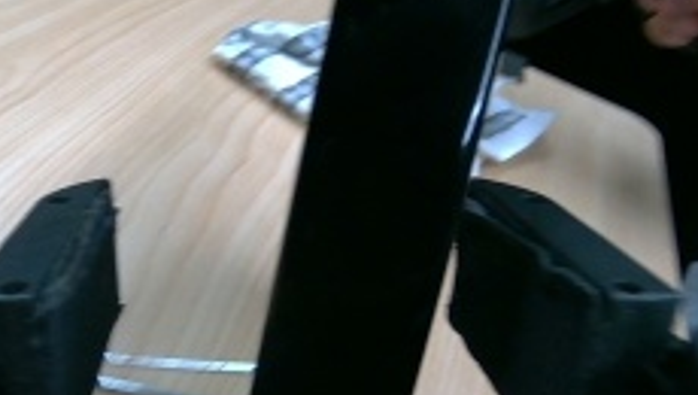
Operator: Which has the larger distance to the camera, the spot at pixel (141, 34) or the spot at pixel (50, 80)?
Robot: The spot at pixel (141, 34).
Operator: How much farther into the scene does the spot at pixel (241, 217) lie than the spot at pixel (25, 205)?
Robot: ~42 millimetres.
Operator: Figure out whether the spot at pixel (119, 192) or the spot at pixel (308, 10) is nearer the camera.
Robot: The spot at pixel (119, 192).
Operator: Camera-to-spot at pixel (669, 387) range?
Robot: ~77 millimetres.
